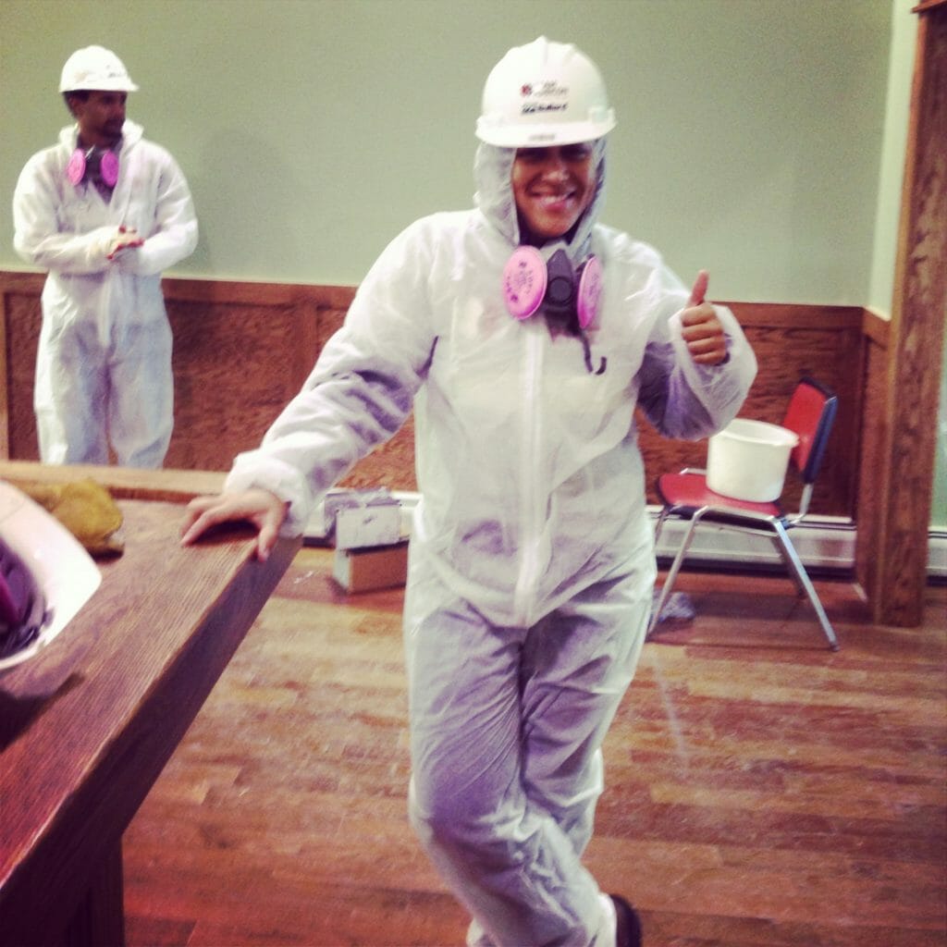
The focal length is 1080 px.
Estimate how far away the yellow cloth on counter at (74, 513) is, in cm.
111.3
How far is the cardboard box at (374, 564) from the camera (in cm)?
367.4
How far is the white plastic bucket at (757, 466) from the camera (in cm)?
328.5
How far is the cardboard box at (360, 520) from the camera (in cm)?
362.9
